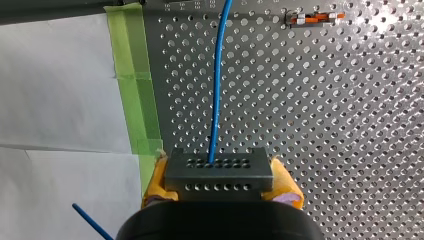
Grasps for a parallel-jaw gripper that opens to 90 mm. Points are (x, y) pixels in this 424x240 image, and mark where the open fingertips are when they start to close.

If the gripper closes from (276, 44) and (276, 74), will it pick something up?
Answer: No

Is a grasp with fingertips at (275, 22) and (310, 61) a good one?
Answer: No

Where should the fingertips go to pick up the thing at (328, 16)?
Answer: [[311, 2], [311, 35]]

